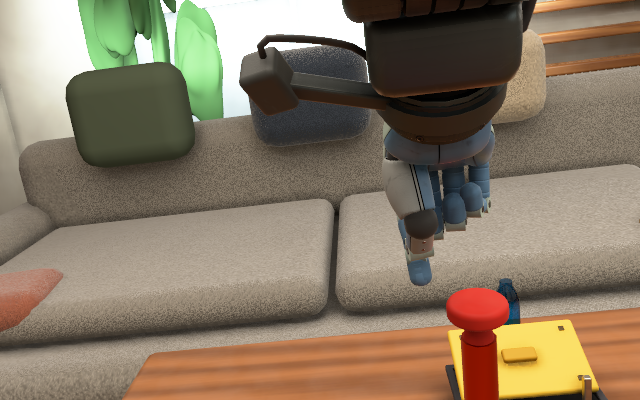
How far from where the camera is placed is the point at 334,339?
2.813 feet

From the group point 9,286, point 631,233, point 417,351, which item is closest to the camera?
point 417,351

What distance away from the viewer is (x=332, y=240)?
7.344ft

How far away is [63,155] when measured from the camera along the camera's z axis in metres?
2.436

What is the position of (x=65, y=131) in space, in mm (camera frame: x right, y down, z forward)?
(-1408, -379, 3281)

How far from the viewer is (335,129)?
2203 mm

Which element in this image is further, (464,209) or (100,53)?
(100,53)

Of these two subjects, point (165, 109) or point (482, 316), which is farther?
point (165, 109)

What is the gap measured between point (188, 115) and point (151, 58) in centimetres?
93.4

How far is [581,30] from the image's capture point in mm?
2818

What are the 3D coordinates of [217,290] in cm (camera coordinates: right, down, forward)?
(-28.1, 24.8, 162.5)

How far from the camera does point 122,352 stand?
62.59 inches

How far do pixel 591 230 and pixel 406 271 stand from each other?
55.3 cm

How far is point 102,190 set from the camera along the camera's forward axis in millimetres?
2458

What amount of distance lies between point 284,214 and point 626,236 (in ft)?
3.767

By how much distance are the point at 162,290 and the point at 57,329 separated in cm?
30.8

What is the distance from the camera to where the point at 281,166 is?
7.859 ft

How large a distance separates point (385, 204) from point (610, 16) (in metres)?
1.742

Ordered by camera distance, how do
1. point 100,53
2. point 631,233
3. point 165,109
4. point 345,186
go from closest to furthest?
point 631,233 → point 165,109 → point 345,186 → point 100,53

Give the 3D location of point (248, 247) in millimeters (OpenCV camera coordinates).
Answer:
(-231, 153, 1916)

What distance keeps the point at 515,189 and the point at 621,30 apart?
1.237 m

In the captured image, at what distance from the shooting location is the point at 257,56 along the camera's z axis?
10.04 inches

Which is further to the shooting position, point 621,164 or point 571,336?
point 621,164
